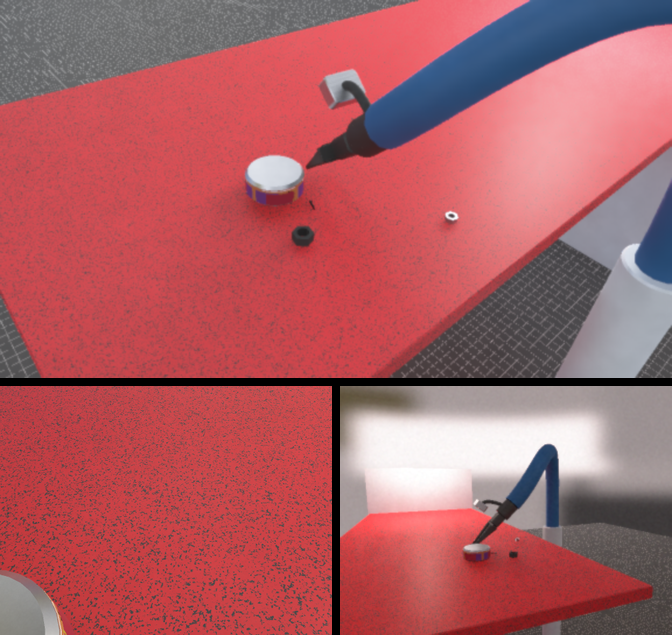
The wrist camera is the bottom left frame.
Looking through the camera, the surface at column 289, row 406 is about 287 millimeters away.
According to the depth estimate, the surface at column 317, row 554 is 165 millimeters from the camera.
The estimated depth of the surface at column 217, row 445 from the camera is 243 millimeters.
